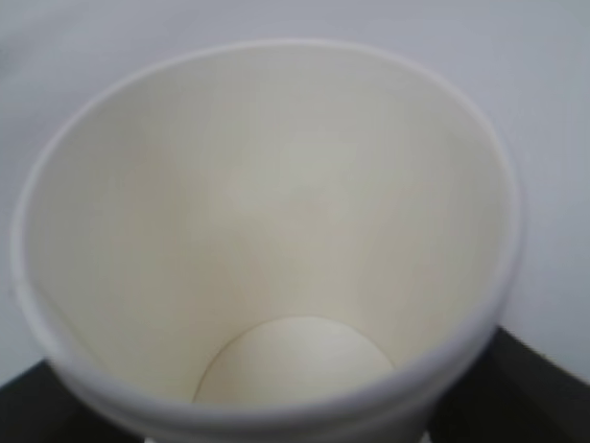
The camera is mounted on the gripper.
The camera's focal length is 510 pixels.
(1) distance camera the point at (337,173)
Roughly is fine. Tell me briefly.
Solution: 12 centimetres, roughly.
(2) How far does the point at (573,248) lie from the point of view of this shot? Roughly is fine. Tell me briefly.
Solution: Estimated at 17 centimetres.
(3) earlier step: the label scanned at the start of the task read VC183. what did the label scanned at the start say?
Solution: VC183
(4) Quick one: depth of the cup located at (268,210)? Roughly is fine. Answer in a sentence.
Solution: I'd estimate 13 centimetres.
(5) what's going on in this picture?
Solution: a close-up looks down into an empty off-white cup, with dark gripper parts at the bottom corners and a pale surface behind it.
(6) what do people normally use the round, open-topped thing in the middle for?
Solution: it's normally used for holding drinks.
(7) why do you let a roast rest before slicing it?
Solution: resting helps the meat hold on to its juices when you cut it.
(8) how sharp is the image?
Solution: soft and a bit blurry
